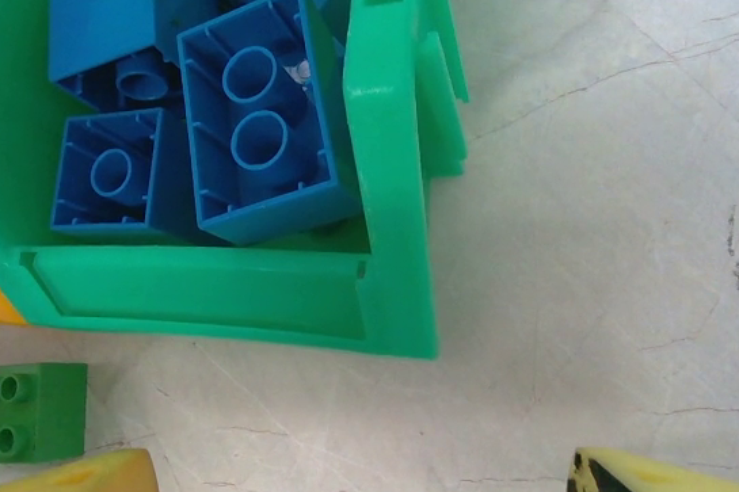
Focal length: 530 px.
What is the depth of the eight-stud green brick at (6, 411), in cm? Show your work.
True size ≈ 3.0 cm
Edges: (6, 366), (6, 461)
Apparent size = 461 - 366 = 95 px
Depth = focal length * true size / apparent size = 530 * 3.0 / 95 = 16.7 cm
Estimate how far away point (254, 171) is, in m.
0.110
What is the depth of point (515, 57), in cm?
15.5
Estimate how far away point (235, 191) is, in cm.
12.0
